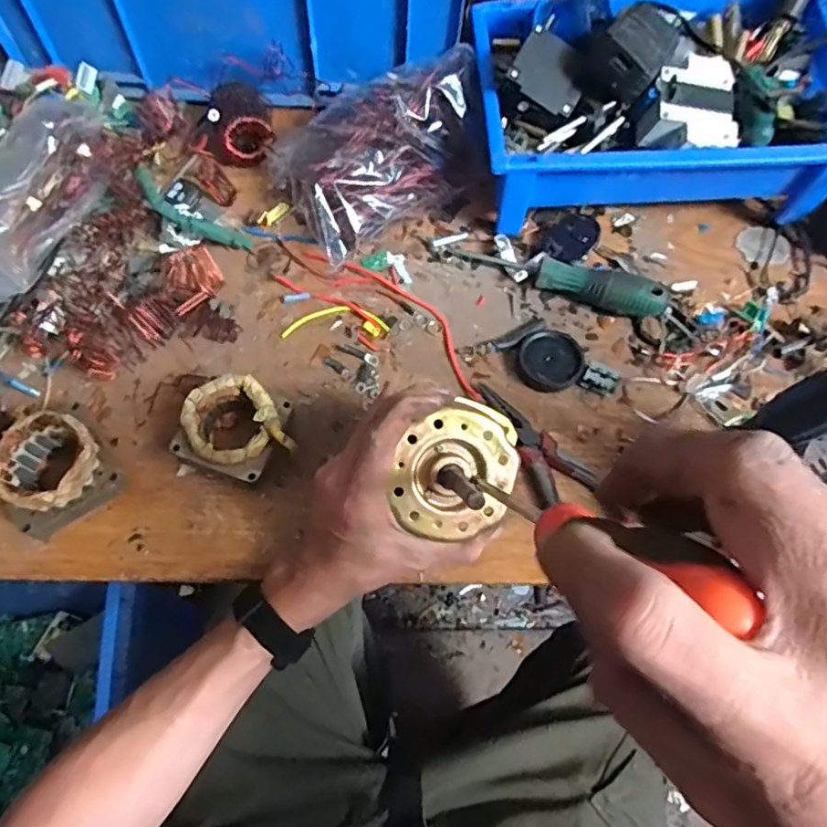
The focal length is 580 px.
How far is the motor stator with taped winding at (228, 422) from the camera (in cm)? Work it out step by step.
Opposite edges: (169, 445), (296, 445)
Actual size ≈ 9.9 cm
Apparent size = 296 - 169 = 127 px
Depth = focal length * actual size / apparent size = 580 * 9.9 / 127 = 45.2 cm
